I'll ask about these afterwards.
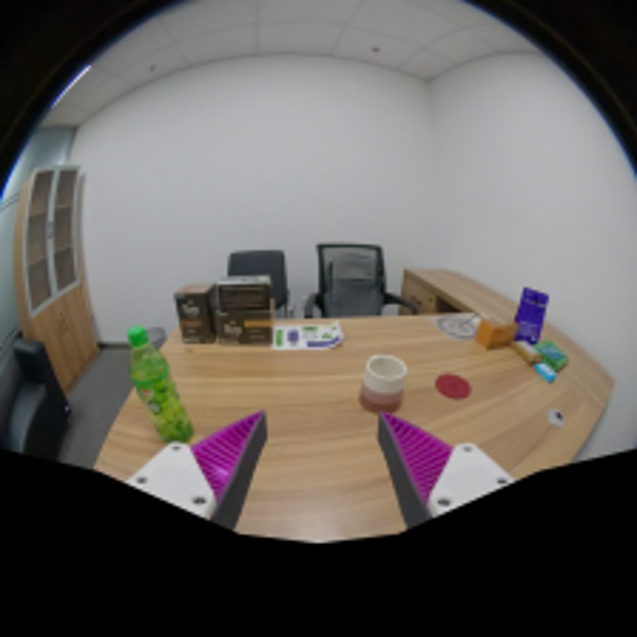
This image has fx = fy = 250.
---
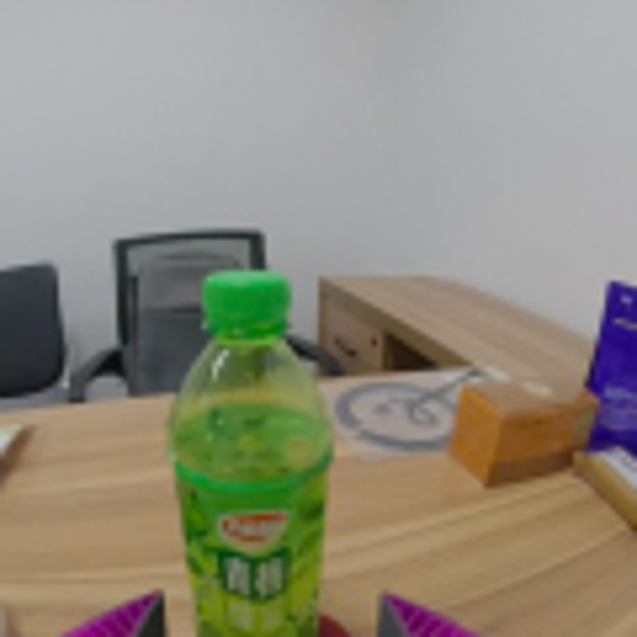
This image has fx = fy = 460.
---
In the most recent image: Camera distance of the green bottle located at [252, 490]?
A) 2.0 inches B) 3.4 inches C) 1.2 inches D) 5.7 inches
D
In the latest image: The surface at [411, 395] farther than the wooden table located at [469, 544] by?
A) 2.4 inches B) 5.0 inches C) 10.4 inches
C
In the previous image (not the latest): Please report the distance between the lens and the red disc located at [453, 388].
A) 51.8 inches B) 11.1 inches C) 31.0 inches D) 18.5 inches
D
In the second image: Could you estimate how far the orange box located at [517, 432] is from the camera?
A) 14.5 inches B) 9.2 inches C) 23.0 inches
A
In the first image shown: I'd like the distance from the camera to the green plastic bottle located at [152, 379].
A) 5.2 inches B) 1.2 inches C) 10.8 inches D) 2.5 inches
C
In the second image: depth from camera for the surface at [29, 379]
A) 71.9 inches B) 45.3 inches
B
